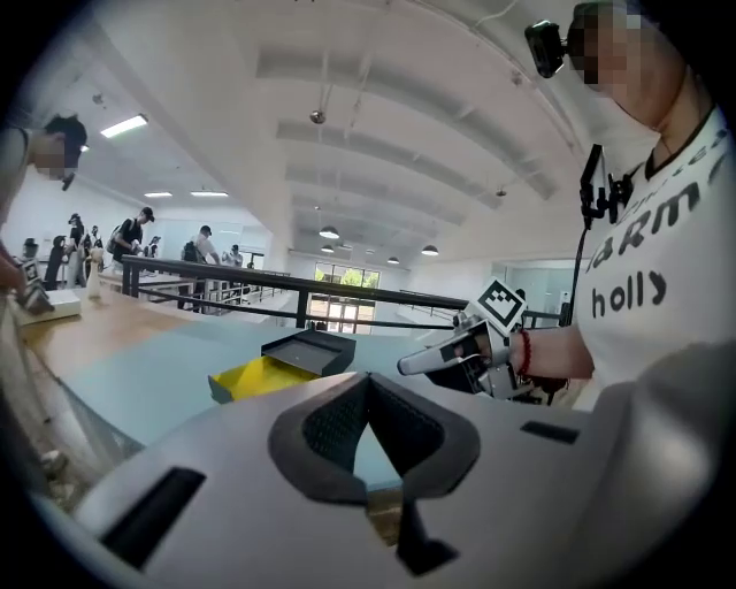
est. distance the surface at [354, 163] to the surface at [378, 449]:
4.39m
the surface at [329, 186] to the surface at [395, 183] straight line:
1.71m
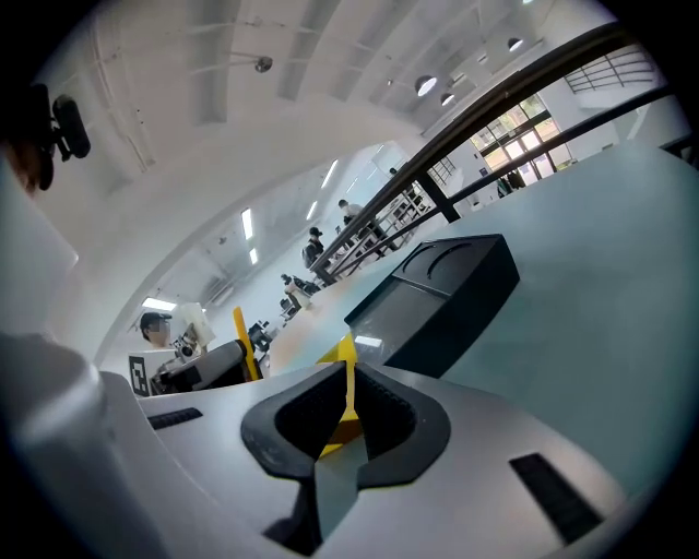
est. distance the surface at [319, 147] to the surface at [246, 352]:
3.24m
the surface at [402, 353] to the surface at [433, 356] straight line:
0.04m
